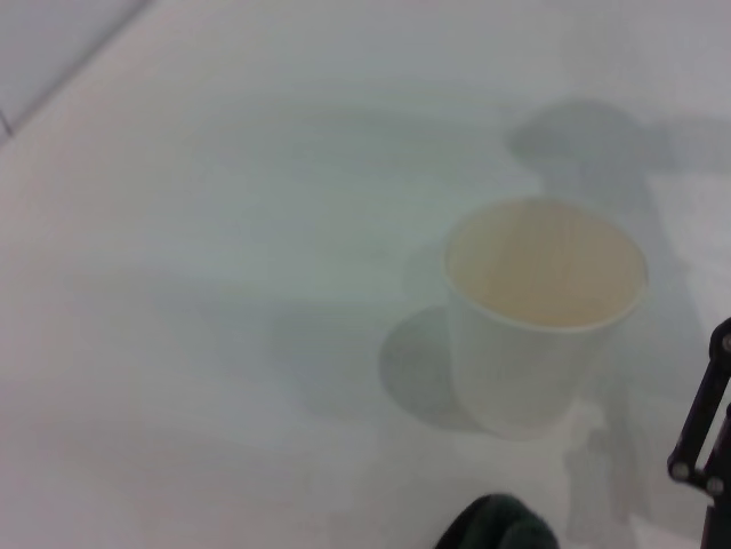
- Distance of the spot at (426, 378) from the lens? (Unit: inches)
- It's roughly 12.5in from the lens.
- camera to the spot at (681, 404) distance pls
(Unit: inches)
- Roughly 12.1in from the viewpoint.
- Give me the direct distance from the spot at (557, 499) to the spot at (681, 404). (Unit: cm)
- Estimated: 7.7cm.
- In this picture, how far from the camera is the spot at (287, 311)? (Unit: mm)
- The spot at (287, 311) sits about 343mm away.
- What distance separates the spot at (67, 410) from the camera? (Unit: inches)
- About 12.0in from the camera.
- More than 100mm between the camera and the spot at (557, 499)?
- Yep
